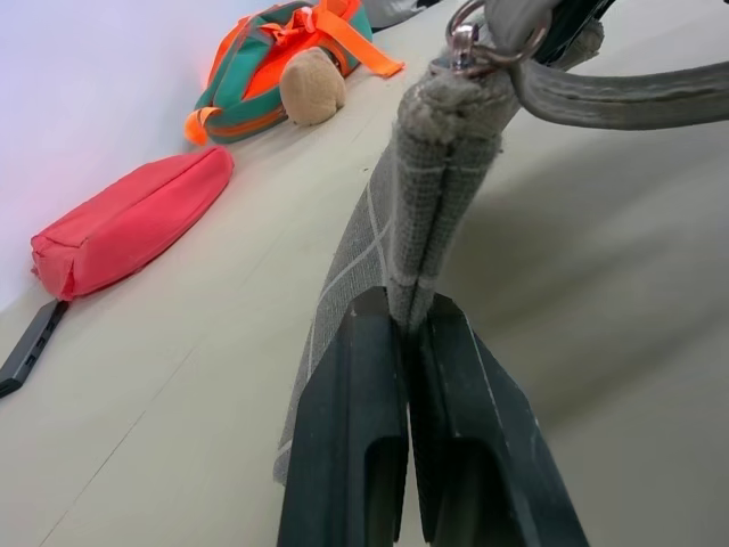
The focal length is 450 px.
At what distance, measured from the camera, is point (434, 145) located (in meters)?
0.059

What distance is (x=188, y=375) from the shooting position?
0.267 meters

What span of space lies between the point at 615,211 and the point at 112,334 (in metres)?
0.367

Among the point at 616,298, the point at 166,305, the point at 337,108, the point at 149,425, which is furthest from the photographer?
the point at 337,108

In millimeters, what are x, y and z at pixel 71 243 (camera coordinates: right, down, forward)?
(-302, -33, 463)

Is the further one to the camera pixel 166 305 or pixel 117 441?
pixel 166 305

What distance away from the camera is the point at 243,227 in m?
0.405

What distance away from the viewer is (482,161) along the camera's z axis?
0.198 feet

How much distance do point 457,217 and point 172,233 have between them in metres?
0.439

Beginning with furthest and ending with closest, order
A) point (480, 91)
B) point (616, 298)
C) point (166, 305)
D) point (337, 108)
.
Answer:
point (337, 108) → point (166, 305) → point (616, 298) → point (480, 91)

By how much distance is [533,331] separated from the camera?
0.173 meters

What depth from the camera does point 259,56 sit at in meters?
0.634

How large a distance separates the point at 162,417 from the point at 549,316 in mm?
208

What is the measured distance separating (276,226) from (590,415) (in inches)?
11.26

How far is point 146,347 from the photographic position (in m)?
0.319

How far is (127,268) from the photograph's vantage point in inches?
17.03

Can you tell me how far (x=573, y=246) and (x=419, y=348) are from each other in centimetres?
15.4

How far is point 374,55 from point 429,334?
587mm

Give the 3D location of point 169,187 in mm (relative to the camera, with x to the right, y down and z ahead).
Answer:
(-196, -90, 457)

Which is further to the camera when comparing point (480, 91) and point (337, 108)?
point (337, 108)

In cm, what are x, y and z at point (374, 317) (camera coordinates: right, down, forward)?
(0.2, 0.7, 7.2)

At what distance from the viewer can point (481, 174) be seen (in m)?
0.061

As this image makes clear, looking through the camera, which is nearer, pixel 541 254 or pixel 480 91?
pixel 480 91
